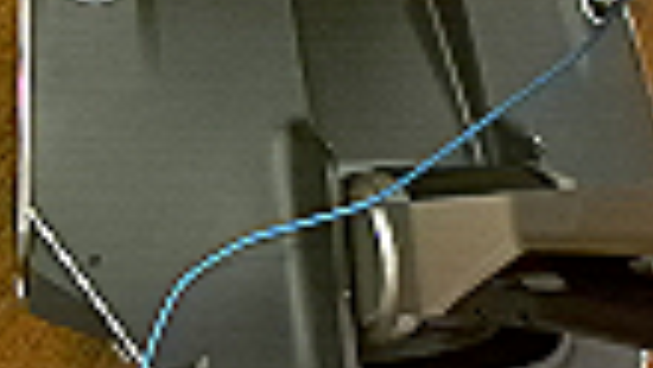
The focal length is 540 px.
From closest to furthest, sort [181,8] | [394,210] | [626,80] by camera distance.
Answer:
[394,210] → [181,8] → [626,80]

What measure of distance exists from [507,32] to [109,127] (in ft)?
1.34

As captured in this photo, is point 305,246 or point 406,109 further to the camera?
point 406,109

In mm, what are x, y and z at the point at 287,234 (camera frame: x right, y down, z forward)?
(-30, 38, 411)

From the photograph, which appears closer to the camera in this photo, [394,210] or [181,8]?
[394,210]

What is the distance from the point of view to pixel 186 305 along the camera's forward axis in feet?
1.27

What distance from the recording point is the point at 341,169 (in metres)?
0.45

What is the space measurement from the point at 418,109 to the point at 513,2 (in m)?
0.16

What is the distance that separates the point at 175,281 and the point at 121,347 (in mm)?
60

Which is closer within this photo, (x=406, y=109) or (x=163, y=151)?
(x=163, y=151)

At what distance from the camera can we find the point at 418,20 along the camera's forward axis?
1.845 ft

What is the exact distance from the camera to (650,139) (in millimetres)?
625

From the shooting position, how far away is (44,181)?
375 mm

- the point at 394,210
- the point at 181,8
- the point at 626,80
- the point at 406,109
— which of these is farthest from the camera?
the point at 626,80

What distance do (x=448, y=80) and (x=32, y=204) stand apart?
1.336ft

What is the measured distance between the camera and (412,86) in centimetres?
55.0

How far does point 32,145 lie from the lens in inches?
14.81

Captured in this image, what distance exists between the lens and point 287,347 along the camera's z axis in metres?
0.40

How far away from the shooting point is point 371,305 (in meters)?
0.39

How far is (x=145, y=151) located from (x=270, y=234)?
0.376 ft

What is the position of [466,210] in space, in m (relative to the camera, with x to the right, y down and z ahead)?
(0.083, 0.016, 0.334)

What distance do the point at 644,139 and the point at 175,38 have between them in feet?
1.68

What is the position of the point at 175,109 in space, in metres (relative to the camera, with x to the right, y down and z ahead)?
(-0.120, -0.059, 0.417)
